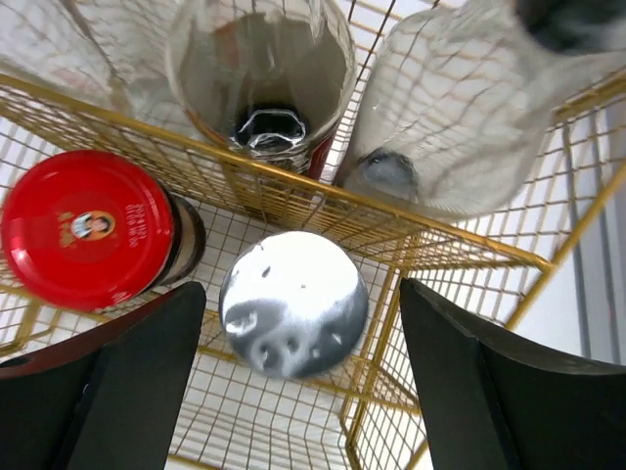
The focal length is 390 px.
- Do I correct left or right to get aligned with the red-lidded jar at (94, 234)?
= left
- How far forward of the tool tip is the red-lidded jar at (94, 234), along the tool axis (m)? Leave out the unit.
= 0.021
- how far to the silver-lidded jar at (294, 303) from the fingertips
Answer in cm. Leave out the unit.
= 0.7
